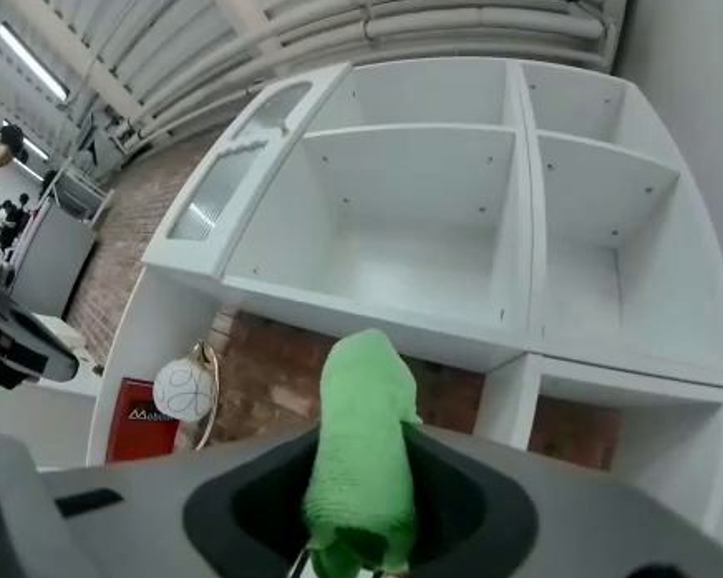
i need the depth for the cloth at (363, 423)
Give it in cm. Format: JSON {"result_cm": 8.4}
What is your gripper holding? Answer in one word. Cloth
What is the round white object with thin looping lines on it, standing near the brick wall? It looks like a round white decorative vase or ornament with a line pattern.
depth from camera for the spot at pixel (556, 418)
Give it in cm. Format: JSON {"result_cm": 38.5}
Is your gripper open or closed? Closed around an object
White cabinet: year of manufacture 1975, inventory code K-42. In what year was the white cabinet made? In 1975
